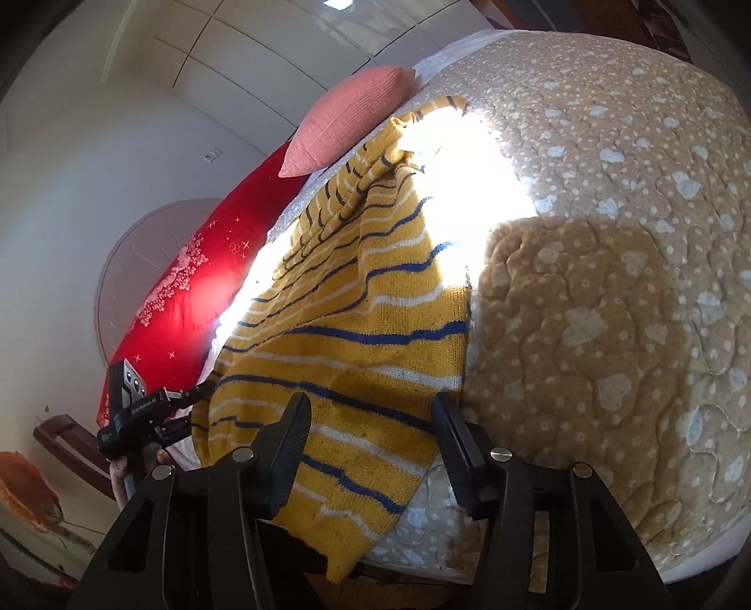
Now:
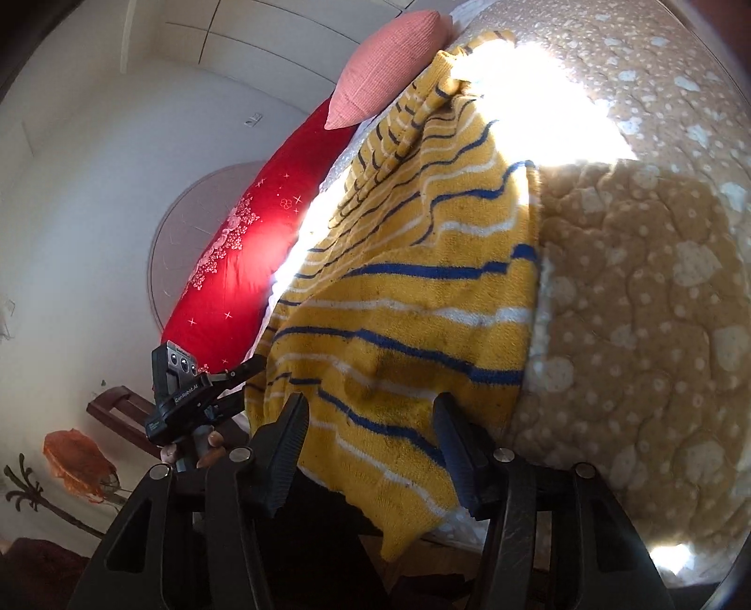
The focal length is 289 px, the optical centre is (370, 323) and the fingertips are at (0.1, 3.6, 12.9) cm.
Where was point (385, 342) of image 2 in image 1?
[324, 393]
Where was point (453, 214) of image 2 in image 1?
[385, 289]
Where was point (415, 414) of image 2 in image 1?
[348, 454]
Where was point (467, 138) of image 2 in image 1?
[403, 211]
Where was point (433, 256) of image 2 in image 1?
[366, 325]
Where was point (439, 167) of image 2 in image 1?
[376, 239]
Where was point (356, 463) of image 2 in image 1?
[298, 497]
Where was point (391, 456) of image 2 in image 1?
[328, 490]
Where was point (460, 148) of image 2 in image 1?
[396, 221]
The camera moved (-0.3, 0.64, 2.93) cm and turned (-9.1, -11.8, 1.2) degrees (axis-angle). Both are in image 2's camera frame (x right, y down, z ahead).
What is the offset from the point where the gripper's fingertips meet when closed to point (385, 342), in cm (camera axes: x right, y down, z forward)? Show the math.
Same point in image 1: (324, 393)
Lens distortion: small
With the camera's turn undone = (324, 393) rotated by (9.1, 11.8, -1.2) degrees = (385, 345)
Shift in y = 345 − 342 = 3 px, too small to triangulate
Estimated depth ≈ 15.7 cm
Right of the camera = (x − centre x) × depth / focal length = (385 − 370) × 15.7 / 289 = 0.8 cm
Down from the camera = (y − centre y) × depth / focal length = (342 − 323) × 15.7 / 289 = 1.0 cm
Offset = (right, down, depth) − fingertips = (0.8, 1.0, 15.7) − (0.1, 3.6, 12.9) = (0.7, -2.6, 2.8) cm
Would closing now pinch that exact spot? no
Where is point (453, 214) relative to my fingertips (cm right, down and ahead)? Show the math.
Same point in image 1: (385, 289)
Lens distortion: too large to triangulate
Estimated depth ≈ 14.8 cm
Right of the camera ≈ 4.6 cm
Down from the camera ≈ -6.1 cm
Offset = (right, down, depth) − fingertips = (4.6, -6.1, 14.8) − (0.1, 3.6, 12.9) = (4.5, -9.7, 1.9) cm
Would closing now pinch that exact spot? no
